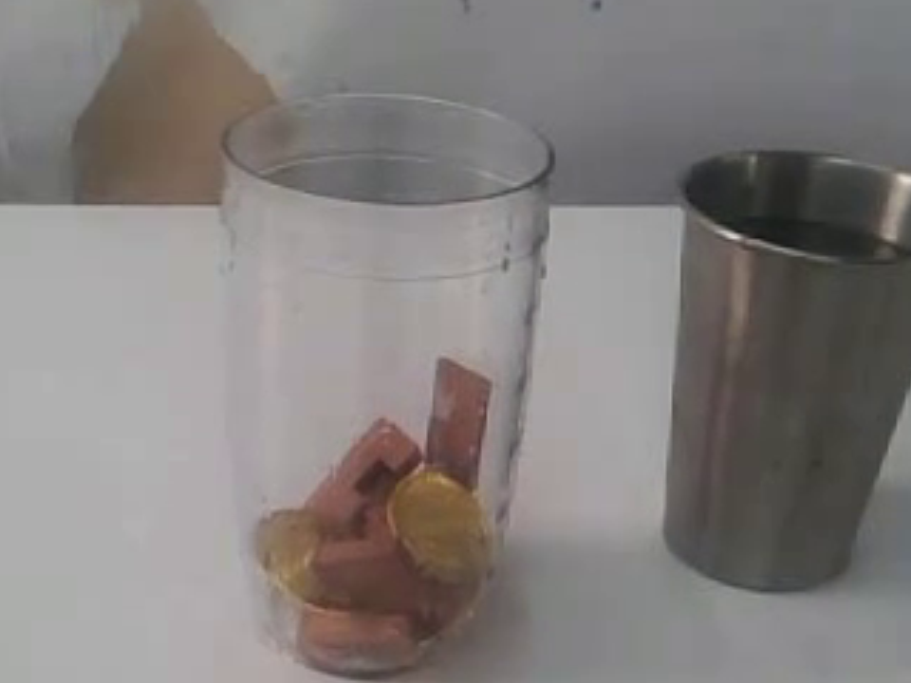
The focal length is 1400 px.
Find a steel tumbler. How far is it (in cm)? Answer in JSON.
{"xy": [809, 371], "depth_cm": 41.2}
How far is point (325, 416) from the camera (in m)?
0.362
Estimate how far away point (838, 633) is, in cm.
43.9
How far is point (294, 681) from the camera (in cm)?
40.6
